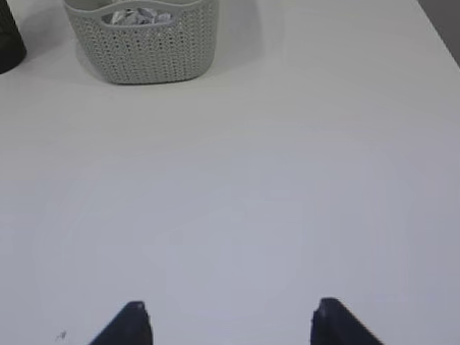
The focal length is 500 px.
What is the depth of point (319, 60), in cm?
55.5
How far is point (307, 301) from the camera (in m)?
0.368
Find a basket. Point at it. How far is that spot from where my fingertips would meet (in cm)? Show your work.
Where the fingertips would meet: at (228, 315), depth ≈ 12.1 cm
Basket: at (173, 50), depth ≈ 50.0 cm
Forward = object depth - fingertip depth = 50.0 - 12.1 = 37.9 cm
Right of the fingertips ≈ -5.8 cm
Down from the fingertips ≈ -18.5 cm
Distance = √(forward² + right² + down²) = √(37.9² + (-5.8)² + (-18.5)²) = 42.6 cm
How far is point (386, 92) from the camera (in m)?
0.515
